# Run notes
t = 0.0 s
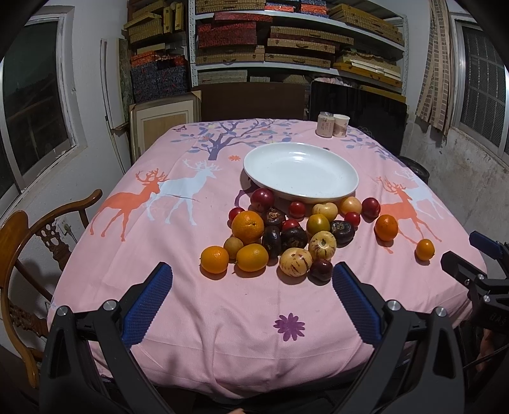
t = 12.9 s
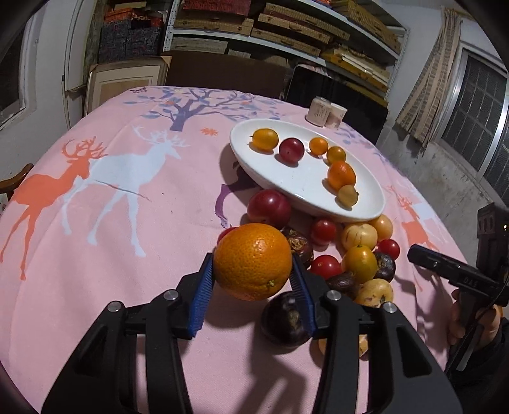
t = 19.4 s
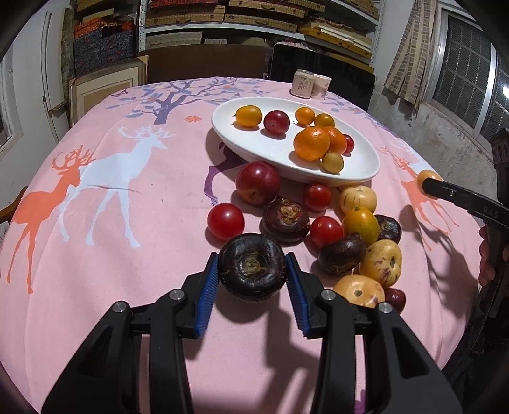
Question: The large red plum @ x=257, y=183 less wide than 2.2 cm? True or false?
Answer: False.

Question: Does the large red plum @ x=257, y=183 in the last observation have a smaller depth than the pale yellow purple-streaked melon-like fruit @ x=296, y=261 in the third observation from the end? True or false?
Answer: True.

